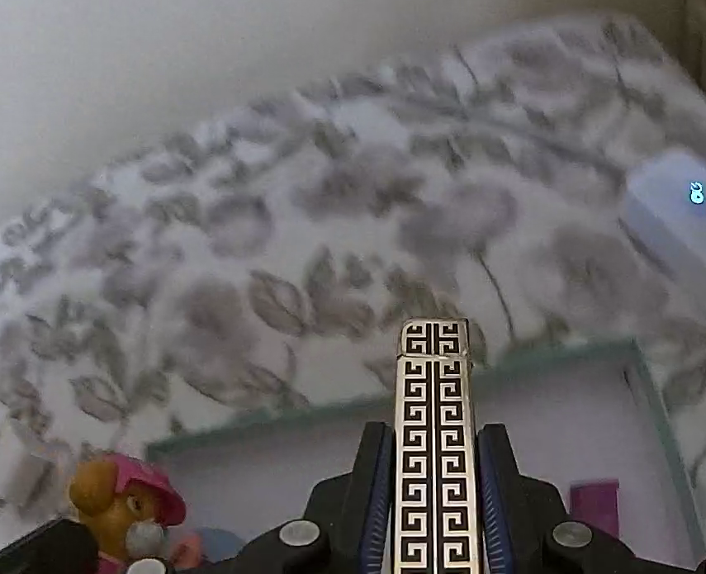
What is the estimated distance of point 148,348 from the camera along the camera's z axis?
0.296 metres

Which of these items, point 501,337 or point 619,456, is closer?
point 619,456

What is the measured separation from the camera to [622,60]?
0.305 m

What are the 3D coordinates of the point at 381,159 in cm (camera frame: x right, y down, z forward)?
(1.7, -8.0, 31.5)

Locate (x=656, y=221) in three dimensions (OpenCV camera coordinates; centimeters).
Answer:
(14.2, -3.2, 20.9)

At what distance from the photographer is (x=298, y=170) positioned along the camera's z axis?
0.334 metres

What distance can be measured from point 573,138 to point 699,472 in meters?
0.204

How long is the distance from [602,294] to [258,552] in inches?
8.05

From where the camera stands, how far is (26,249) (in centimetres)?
41.9

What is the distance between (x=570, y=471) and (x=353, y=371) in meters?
0.112

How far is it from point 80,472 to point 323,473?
0.111m

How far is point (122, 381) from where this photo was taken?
0.290 meters

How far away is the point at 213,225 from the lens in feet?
1.092

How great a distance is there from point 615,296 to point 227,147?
295 mm

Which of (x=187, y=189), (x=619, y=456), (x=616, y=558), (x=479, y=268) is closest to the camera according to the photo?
(x=616, y=558)

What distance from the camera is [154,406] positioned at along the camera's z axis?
273mm

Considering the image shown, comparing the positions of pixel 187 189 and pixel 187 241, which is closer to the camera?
pixel 187 241

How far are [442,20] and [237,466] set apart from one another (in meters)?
0.355

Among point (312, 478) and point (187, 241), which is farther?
point (187, 241)

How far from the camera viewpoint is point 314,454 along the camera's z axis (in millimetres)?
224

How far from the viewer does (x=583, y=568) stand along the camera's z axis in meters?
0.065

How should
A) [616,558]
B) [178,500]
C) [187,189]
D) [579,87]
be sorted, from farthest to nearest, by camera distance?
[187,189] > [579,87] > [178,500] > [616,558]

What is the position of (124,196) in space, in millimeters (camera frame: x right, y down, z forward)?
(-194, -76, 393)
